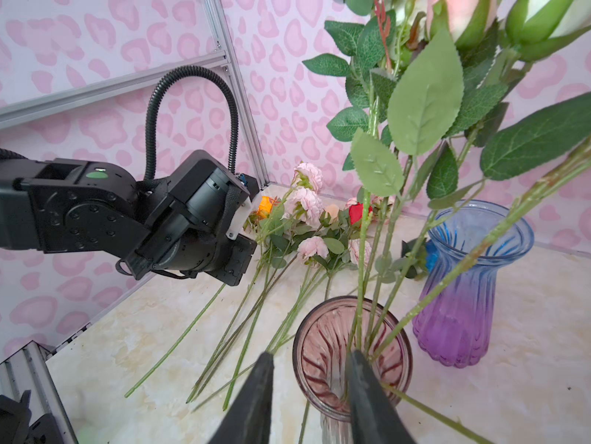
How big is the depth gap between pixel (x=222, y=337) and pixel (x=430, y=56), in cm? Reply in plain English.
Pixel (x=222, y=337) is more remote from the camera than pixel (x=430, y=56) by 32.2 cm.
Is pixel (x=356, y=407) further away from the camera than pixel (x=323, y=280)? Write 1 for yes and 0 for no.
0
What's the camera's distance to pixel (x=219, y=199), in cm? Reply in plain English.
Pixel (x=219, y=199) appears at a camera distance of 25.7 cm.
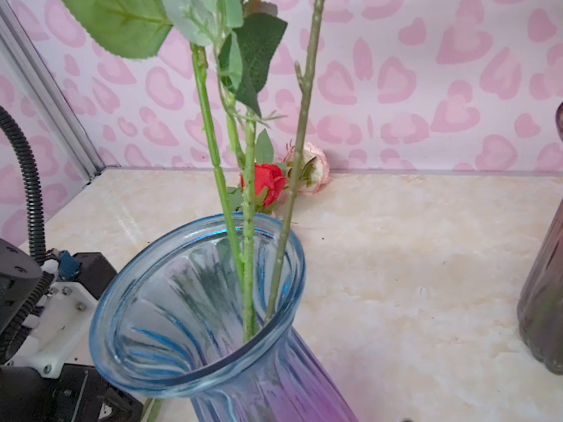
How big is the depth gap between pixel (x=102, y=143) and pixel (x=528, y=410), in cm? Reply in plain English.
Pixel (x=102, y=143) is more remote from the camera than pixel (x=528, y=410) by 57.6 cm.
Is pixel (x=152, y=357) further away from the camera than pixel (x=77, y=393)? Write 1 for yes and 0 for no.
0
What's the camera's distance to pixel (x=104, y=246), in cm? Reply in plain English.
Pixel (x=104, y=246) appears at a camera distance of 65.0 cm.
